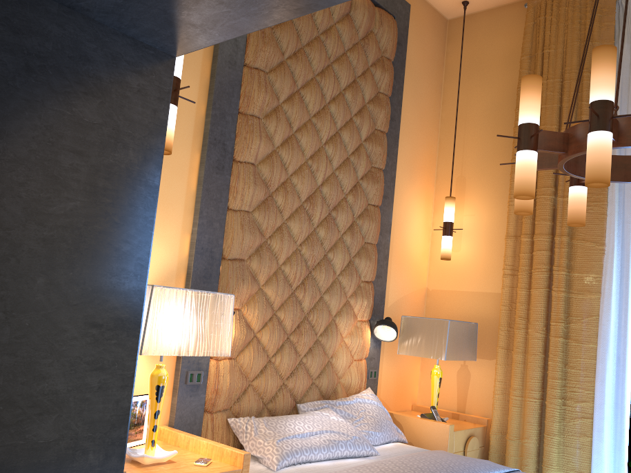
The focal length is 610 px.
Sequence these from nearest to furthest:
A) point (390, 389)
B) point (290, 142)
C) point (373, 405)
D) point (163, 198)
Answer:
1. point (163, 198)
2. point (290, 142)
3. point (373, 405)
4. point (390, 389)

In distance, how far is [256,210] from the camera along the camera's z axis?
375cm

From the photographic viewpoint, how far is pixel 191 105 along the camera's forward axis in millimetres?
3480

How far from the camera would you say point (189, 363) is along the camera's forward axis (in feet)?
11.1

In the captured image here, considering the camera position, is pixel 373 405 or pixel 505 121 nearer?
pixel 373 405

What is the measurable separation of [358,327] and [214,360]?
1.35 m

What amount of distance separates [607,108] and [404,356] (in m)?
3.23

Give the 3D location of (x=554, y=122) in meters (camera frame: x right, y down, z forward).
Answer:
(1.83, -0.87, 4.66)

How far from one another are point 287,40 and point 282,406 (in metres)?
2.33

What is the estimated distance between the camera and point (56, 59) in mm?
1615

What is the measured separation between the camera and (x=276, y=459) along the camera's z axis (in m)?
3.21

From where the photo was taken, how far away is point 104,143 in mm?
1713

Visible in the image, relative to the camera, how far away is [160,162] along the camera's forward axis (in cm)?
185

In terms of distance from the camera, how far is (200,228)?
11.3ft

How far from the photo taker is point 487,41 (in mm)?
5395

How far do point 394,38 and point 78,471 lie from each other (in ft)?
13.3

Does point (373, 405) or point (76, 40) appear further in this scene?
point (373, 405)

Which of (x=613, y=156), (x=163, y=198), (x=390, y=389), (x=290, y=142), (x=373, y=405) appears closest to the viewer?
(x=613, y=156)

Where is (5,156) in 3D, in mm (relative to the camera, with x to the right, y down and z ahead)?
(-756, -196, 1516)

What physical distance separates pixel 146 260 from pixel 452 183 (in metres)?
3.77

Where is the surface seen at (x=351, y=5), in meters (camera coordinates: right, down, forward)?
(0.26, -1.68, 4.48)

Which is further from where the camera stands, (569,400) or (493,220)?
(493,220)

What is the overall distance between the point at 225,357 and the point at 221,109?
56.5 inches
